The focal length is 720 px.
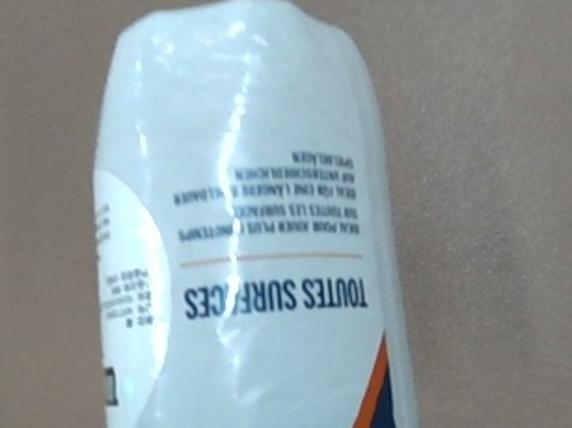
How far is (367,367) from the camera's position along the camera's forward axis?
0.148m

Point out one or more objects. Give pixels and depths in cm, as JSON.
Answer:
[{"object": "can", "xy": [241, 248], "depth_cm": 14.8}]

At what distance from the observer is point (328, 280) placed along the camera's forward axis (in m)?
0.149

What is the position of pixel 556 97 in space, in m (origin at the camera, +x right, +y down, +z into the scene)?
(0.082, -0.035, 0.217)

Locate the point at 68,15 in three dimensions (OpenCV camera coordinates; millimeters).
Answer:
(-77, -70, 255)

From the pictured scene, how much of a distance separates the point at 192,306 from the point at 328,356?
29mm

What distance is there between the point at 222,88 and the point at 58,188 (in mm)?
107

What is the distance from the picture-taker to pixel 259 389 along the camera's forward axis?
0.463 feet

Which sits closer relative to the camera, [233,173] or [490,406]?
[233,173]

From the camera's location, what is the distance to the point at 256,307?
0.145m

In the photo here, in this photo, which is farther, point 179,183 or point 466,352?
point 466,352

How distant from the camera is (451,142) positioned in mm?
220

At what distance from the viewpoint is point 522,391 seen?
20.1 centimetres

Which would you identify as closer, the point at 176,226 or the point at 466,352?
the point at 176,226

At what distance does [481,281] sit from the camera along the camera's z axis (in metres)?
0.209

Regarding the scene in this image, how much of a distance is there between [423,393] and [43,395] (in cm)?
11.8

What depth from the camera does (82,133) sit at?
9.63 inches

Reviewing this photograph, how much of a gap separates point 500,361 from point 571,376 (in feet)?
0.064
